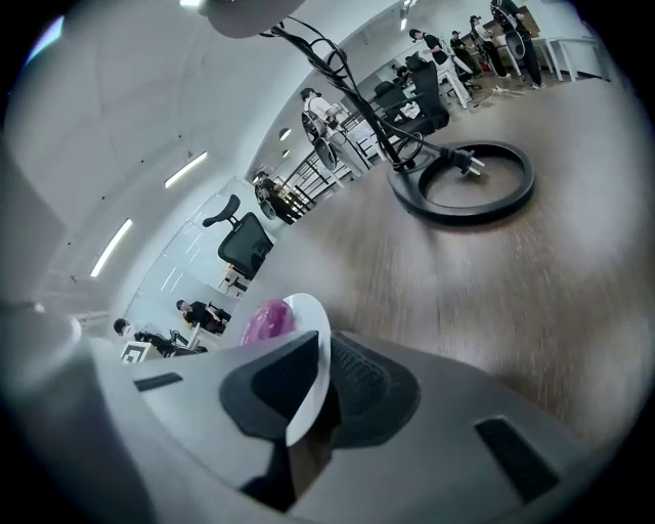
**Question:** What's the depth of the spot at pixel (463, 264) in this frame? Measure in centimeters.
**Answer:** approx. 9.4 centimeters

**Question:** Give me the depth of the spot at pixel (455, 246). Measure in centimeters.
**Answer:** approx. 10.6 centimeters

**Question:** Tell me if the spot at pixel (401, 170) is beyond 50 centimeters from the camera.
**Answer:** no

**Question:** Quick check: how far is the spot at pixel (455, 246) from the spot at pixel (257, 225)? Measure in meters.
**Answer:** approx. 1.490 meters

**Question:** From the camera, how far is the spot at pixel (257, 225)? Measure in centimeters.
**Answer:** approx. 135.9 centimeters

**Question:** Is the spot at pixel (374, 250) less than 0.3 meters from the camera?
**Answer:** yes

